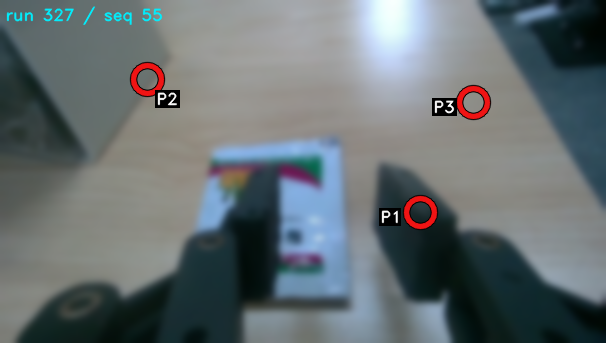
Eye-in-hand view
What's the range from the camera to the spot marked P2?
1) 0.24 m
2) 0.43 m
1

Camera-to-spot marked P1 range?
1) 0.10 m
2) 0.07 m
2

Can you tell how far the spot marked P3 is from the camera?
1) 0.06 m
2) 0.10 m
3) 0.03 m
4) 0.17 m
4

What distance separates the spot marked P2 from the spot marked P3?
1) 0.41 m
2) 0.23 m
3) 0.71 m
2

